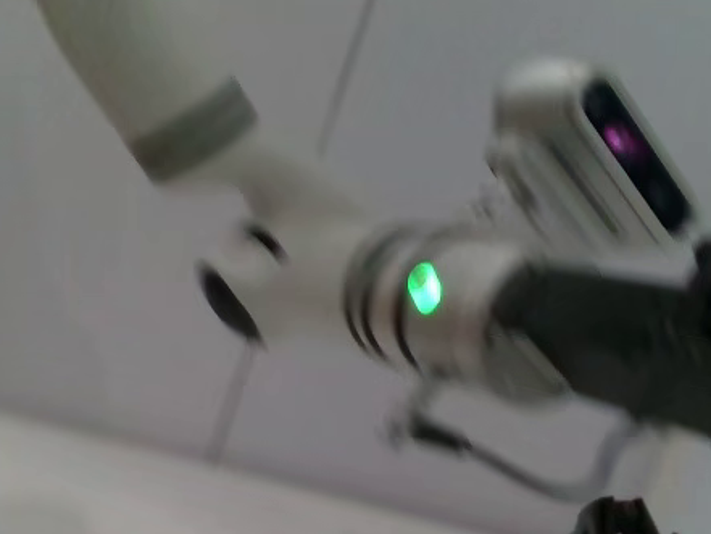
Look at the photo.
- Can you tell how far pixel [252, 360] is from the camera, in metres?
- About 0.663 metres
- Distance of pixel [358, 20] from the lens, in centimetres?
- About 65.1 centimetres
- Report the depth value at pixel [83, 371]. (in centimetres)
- About 64.6 centimetres
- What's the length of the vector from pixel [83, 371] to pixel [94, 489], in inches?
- About 3.0 inches
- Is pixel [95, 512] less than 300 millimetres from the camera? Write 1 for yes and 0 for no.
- 0
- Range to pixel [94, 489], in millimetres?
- About 632 millimetres
